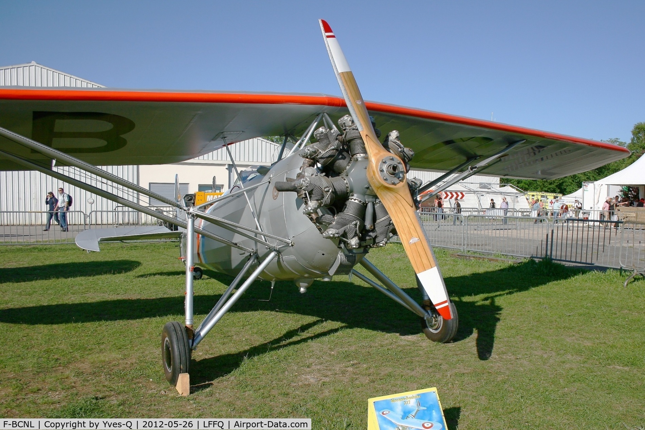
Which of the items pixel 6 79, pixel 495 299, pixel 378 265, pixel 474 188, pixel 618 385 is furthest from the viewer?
pixel 474 188

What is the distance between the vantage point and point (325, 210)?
14.0ft

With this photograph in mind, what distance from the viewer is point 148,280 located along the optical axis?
9.76 meters

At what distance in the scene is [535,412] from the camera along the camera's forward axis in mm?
3824

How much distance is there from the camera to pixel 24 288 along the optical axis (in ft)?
29.2

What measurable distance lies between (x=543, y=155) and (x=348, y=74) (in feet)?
15.7

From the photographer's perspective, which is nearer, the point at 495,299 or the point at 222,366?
the point at 222,366

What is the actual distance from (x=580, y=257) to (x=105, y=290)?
10.3 metres

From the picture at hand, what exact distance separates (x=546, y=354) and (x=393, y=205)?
9.36 ft

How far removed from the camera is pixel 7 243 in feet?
50.0

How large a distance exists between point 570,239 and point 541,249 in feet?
3.79

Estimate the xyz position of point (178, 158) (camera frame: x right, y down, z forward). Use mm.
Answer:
(-2131, -840, 7004)

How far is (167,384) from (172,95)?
2.76 metres

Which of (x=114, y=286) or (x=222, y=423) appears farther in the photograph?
(x=114, y=286)

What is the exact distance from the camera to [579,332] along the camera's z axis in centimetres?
616

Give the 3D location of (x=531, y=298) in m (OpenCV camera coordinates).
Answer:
(3.60, 1.44, 8.16)

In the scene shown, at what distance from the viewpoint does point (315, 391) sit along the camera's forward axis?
4270 mm

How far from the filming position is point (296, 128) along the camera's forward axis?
223 inches

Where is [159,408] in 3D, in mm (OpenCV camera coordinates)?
(-1348, 1601, 3904)

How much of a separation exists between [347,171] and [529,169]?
228 inches

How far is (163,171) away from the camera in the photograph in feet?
93.9

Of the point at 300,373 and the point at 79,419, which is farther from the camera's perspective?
the point at 300,373

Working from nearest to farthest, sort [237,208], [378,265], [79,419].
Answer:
[79,419], [237,208], [378,265]
